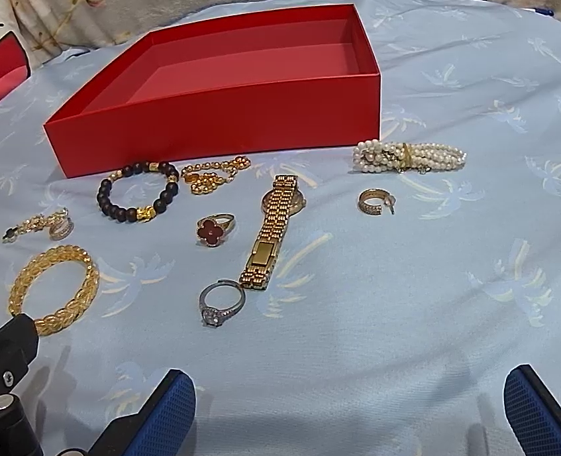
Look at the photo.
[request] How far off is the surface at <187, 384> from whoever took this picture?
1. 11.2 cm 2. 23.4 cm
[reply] 1. 11.2 cm
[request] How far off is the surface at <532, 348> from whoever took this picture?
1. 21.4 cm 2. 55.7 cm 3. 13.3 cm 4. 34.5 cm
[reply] 3. 13.3 cm
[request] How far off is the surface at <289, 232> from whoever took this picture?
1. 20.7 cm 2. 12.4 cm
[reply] 1. 20.7 cm
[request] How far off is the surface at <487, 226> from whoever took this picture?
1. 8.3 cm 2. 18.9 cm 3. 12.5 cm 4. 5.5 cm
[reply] 2. 18.9 cm
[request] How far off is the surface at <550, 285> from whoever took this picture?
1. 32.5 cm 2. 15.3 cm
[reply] 2. 15.3 cm
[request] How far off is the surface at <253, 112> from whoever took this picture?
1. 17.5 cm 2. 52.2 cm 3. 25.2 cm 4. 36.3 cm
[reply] 3. 25.2 cm
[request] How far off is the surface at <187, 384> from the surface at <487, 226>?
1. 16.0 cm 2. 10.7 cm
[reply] 1. 16.0 cm
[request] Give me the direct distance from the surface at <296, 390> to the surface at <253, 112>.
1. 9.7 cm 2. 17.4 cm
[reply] 2. 17.4 cm
